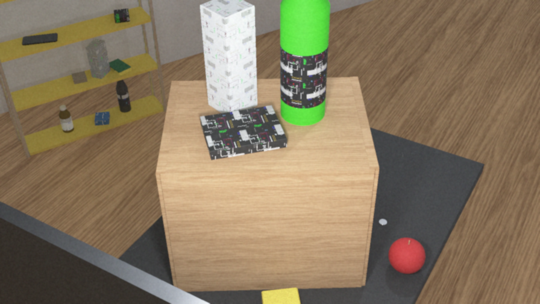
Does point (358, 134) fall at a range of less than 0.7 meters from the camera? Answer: no
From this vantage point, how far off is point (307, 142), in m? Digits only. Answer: 1.22
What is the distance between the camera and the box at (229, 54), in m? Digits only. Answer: 1.19
